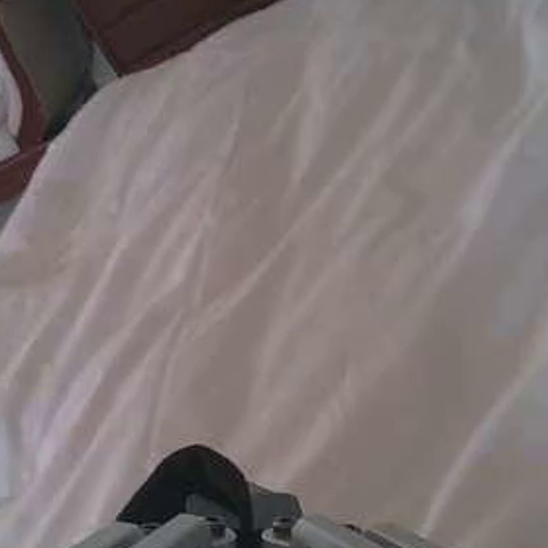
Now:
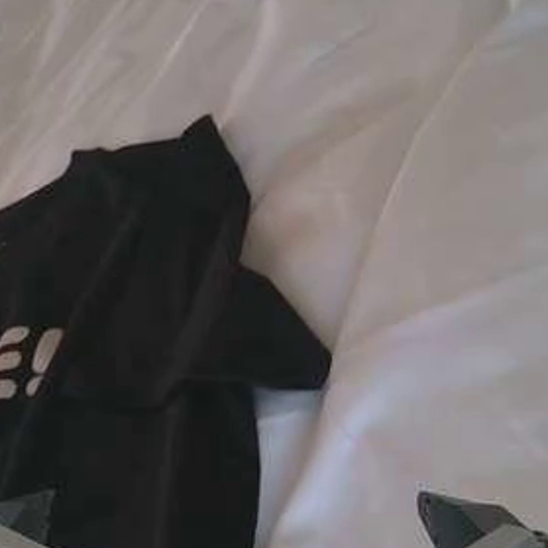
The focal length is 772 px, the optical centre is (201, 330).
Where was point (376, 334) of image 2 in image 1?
out of view
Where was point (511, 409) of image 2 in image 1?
out of view
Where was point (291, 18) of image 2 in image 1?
out of view
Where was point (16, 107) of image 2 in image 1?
[276, 224]
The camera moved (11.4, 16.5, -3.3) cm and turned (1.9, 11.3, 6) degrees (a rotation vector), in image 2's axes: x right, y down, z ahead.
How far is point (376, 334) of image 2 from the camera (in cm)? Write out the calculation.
Match in image 1: out of view, so can't triangulate
Depth by eye ≈ 36.0 cm
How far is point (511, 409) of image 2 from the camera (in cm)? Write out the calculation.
Match in image 1: out of view, so can't triangulate
Depth by eye ≈ 30.4 cm
